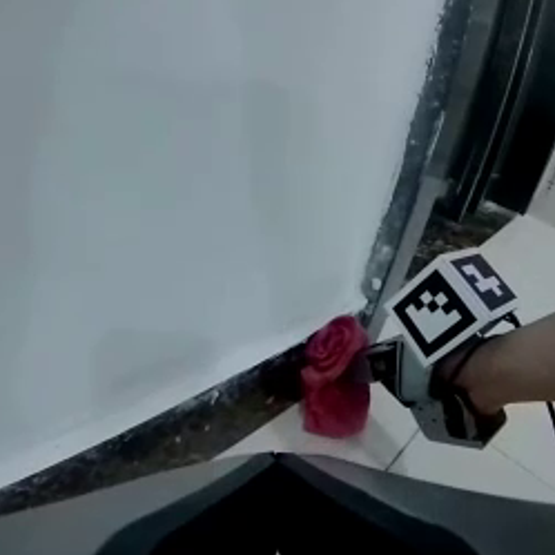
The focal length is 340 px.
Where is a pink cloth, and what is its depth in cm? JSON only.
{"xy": [335, 393], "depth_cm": 34.4}
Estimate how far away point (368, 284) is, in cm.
41.6
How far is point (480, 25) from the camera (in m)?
0.282
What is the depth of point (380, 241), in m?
0.393
